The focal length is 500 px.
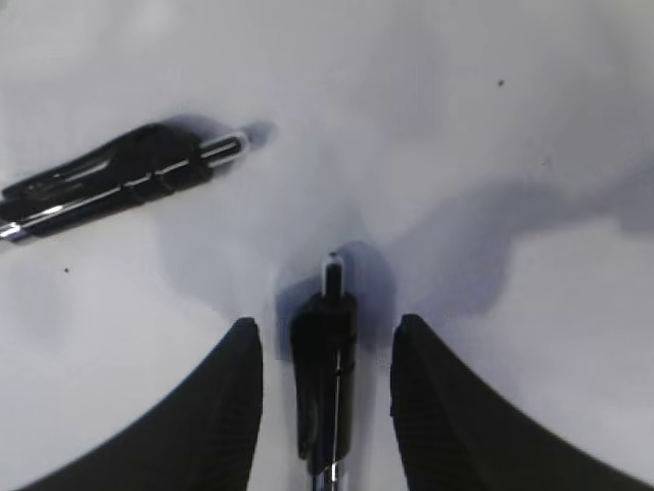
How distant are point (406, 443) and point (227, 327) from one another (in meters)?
0.054

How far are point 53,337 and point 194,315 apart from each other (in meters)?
0.041

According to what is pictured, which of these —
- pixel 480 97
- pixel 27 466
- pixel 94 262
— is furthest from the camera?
pixel 27 466

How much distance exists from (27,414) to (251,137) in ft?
0.354

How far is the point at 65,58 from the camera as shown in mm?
112

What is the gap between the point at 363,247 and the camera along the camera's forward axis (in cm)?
12.1

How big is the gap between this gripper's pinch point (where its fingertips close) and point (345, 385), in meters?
0.016

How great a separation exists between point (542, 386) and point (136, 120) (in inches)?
4.69

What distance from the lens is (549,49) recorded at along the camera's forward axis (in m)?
0.104

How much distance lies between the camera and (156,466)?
0.064 metres

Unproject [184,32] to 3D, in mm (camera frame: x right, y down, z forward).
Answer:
(-31, -41, 108)

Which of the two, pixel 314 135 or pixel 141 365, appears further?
pixel 141 365

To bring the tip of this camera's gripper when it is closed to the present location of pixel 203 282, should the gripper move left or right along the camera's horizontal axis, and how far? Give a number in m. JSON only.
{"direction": "left", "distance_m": 0.031}

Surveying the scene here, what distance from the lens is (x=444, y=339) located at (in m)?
0.128

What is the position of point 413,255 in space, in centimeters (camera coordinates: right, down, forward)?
(2.0, 0.7, 12.1)

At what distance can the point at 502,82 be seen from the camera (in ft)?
0.350

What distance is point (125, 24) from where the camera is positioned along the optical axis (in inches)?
4.28

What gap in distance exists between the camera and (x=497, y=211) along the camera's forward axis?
4.56 inches

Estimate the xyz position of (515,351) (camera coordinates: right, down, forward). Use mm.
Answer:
(47, 32, 127)

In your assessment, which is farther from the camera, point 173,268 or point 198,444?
point 173,268

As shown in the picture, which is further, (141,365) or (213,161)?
(141,365)

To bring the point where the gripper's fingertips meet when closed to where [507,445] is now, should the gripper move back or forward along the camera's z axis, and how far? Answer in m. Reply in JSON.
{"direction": "back", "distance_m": 0.052}

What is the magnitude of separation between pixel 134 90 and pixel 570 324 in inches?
4.59

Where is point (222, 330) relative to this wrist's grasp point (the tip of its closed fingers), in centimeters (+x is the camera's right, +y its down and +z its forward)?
(-2.7, 0.2, 1.1)

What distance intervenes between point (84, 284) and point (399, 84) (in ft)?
0.307

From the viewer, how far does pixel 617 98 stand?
106 millimetres

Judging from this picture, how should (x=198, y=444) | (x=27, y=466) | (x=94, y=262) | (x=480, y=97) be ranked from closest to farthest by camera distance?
1. (x=198, y=444)
2. (x=480, y=97)
3. (x=94, y=262)
4. (x=27, y=466)
